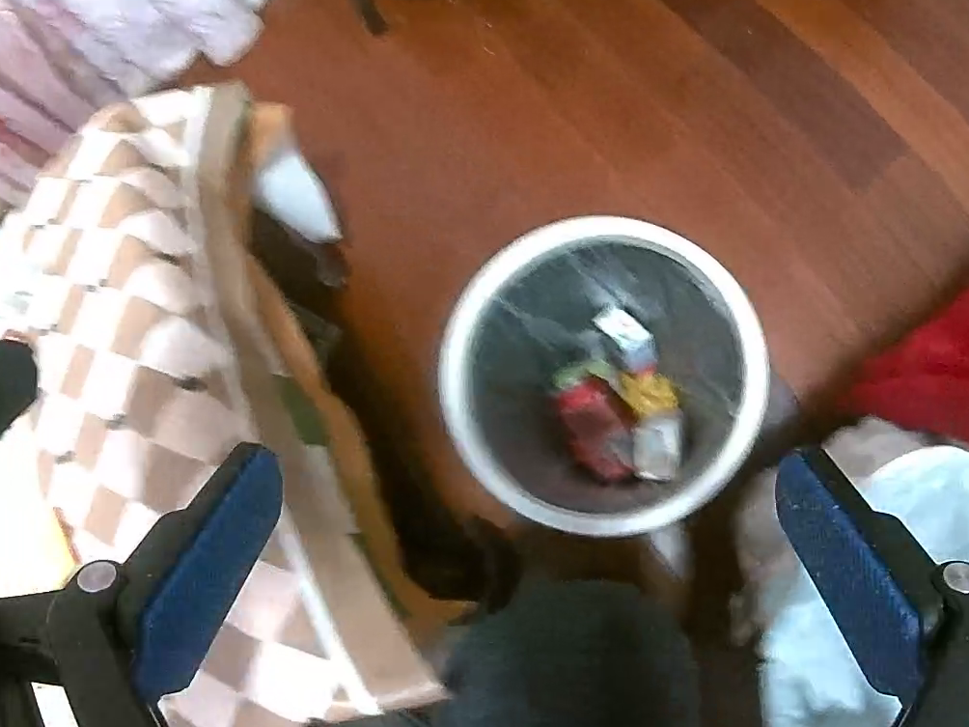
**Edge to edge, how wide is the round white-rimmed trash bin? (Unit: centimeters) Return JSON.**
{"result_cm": 25.9}

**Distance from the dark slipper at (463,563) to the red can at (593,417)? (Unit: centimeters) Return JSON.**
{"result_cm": 26.1}

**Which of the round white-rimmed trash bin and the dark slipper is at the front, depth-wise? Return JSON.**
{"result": "round white-rimmed trash bin"}

